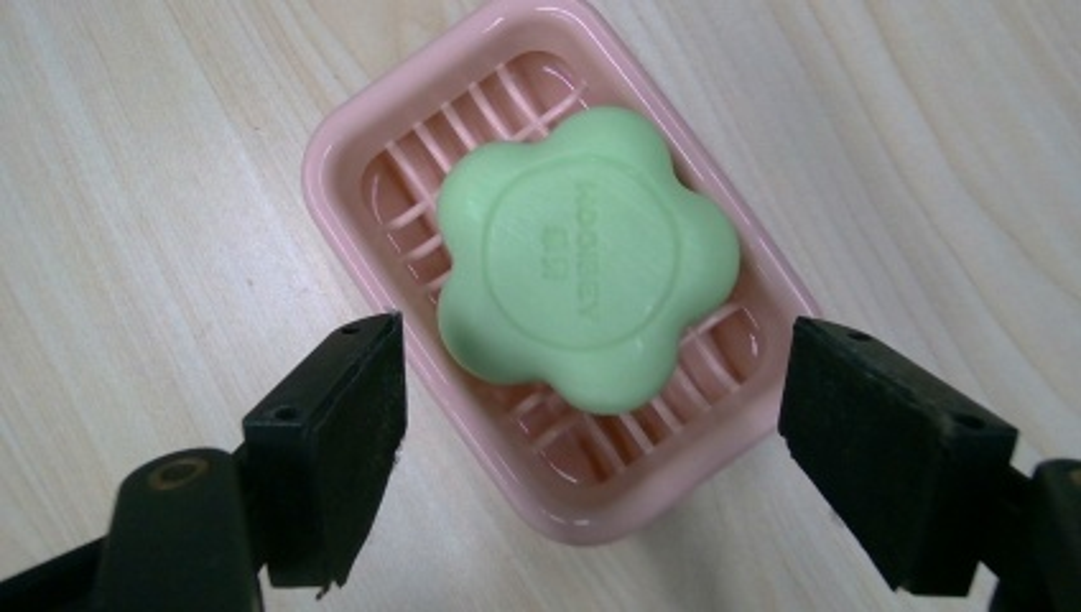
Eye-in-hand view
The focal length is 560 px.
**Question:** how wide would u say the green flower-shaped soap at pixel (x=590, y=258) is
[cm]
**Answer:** 5.9

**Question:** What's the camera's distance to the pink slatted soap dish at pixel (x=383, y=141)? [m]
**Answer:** 0.138

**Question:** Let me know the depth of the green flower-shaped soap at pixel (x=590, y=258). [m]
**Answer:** 0.110

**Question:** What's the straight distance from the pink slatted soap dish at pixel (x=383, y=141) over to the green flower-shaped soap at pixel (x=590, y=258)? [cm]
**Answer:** 6.5

